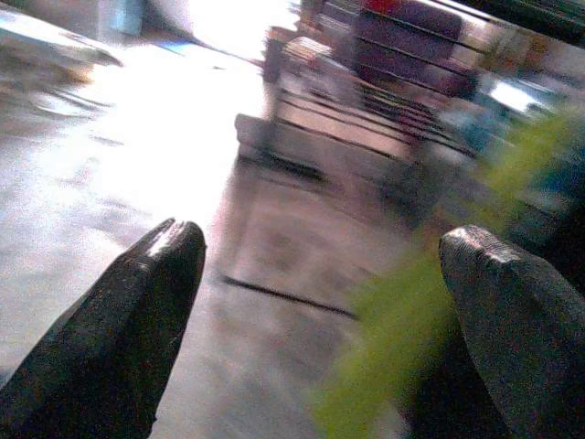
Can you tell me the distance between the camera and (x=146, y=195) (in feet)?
3.87

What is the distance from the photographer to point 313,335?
0.92 meters

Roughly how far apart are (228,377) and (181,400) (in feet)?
0.35

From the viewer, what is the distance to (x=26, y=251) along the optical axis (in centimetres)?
89.3

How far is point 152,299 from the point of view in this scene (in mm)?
70

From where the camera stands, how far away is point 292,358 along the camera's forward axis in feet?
2.84

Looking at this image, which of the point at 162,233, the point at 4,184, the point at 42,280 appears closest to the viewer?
the point at 162,233

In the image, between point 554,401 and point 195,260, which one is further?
point 195,260

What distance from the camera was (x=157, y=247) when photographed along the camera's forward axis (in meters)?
0.08

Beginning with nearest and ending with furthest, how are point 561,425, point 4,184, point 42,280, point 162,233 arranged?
point 561,425, point 162,233, point 42,280, point 4,184

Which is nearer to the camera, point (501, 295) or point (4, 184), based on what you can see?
point (501, 295)

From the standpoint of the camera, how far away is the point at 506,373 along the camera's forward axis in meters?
0.07

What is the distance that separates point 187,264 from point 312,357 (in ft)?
2.82

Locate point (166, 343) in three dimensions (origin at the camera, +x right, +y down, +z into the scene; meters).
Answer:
(-0.027, 0.027, 0.078)

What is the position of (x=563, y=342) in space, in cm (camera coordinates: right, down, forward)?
(4.5, 2.1, 6.2)

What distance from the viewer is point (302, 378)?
0.84 m

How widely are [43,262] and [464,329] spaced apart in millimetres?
1022

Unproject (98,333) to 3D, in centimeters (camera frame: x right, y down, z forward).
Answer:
(-3.1, 1.9, 5.9)

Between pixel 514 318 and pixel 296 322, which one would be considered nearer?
pixel 514 318

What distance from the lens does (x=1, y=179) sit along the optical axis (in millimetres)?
1051

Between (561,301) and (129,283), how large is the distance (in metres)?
0.08

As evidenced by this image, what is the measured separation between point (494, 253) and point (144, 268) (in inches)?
2.83
